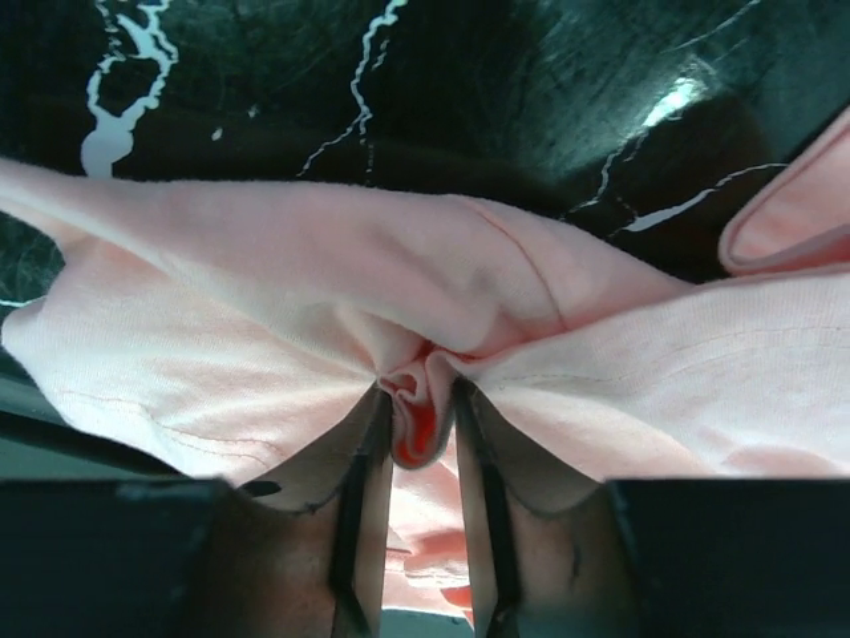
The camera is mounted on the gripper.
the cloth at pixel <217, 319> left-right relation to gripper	Left
